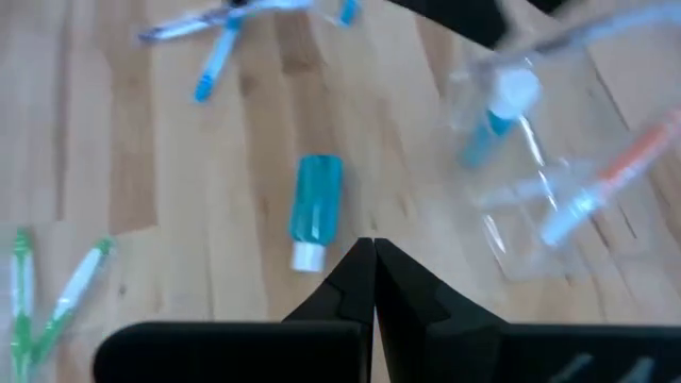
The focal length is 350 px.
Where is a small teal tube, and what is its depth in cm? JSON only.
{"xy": [313, 225], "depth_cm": 26.0}
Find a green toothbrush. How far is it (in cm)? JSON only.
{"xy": [79, 283], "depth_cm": 28.4}
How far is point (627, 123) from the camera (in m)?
0.27
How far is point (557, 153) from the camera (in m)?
0.27
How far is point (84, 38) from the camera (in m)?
0.37
